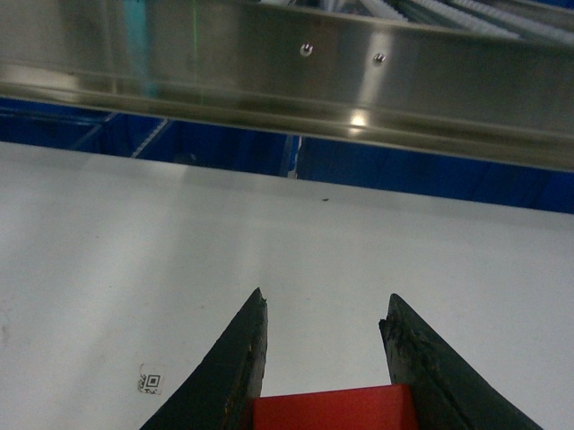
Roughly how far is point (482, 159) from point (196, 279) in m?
0.288

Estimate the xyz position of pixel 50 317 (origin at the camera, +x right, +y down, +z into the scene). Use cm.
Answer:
(-18.7, 7.1, 27.5)

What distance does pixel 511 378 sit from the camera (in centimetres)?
28.4

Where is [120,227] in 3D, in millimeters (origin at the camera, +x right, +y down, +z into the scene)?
(-165, 2, 341)

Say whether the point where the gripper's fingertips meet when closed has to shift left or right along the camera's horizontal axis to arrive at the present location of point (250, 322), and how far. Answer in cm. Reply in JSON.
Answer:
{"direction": "left", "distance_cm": 1.9}

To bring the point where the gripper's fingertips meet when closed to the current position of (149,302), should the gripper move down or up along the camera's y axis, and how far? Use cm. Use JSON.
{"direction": "down", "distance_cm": 4.0}

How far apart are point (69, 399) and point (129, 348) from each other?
0.046 m

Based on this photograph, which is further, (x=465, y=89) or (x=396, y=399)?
(x=465, y=89)

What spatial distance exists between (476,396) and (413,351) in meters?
0.015

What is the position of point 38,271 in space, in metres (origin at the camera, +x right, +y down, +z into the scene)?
(-0.215, 0.040, 0.301)

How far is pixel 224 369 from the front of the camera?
0.229ft

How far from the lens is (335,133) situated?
13.27 inches

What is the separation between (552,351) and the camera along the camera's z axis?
30.5cm

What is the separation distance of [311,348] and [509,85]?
0.267 m

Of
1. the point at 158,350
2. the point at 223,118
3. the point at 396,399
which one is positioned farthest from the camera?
the point at 223,118

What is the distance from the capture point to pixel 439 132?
0.329 metres

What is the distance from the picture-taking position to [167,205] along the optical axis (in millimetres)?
365

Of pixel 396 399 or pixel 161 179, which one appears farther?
pixel 161 179

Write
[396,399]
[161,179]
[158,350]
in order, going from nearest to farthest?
[396,399] < [158,350] < [161,179]

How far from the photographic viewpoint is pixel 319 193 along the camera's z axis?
1.314ft

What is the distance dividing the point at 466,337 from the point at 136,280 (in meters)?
0.282

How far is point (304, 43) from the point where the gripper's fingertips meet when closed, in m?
0.239

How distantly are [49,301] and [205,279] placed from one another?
0.397ft

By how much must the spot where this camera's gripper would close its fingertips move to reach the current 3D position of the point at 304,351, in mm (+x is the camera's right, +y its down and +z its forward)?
(-1, 74, 174)

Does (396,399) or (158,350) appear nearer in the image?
(396,399)

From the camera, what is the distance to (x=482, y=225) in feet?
1.305

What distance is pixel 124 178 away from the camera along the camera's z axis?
0.385m
